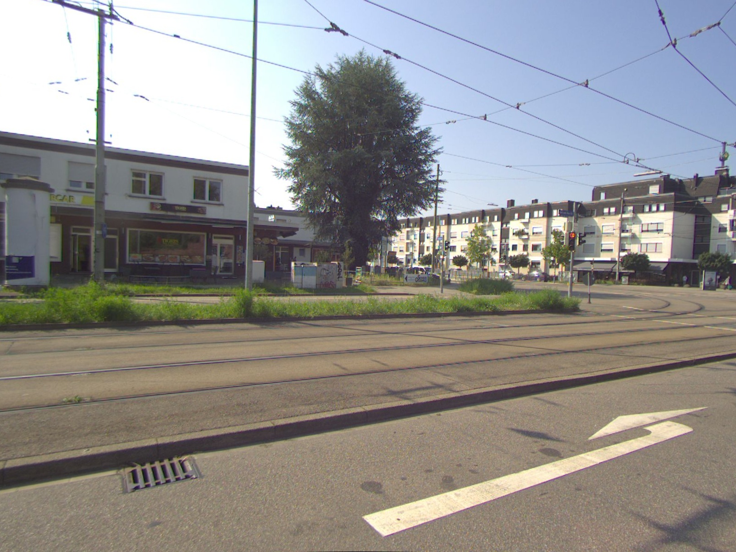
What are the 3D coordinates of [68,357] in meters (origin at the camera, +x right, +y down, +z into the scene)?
(-4.18, 1.09, 6.25)

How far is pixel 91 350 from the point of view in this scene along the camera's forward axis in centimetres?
681

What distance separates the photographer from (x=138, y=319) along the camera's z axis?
9.64 meters

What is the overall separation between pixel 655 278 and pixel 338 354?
2795 inches

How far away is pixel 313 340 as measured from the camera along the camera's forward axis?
334 inches

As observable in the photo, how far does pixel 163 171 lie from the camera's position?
1010 inches

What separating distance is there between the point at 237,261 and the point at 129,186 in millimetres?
7734

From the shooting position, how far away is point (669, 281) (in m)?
61.1

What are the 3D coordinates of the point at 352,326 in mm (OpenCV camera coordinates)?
(-378, 1137, 10657)

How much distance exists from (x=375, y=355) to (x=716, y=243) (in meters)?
74.9

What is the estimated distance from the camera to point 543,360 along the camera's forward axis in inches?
296

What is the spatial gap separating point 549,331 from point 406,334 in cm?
371

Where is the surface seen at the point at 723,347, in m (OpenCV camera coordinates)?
(7.17, 1.39, 9.22)

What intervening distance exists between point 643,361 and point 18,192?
2035 centimetres

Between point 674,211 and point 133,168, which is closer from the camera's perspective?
point 133,168

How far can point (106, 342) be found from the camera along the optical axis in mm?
7561

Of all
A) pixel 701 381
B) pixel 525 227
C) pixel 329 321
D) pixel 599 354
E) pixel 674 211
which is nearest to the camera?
pixel 701 381

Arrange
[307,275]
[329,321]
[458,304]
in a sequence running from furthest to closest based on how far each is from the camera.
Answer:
[307,275] > [458,304] > [329,321]

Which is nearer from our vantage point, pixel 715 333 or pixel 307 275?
pixel 715 333

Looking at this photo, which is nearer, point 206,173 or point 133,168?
point 133,168

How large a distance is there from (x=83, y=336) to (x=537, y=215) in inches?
3074

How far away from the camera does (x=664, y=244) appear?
64168 mm

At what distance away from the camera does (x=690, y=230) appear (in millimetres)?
66632
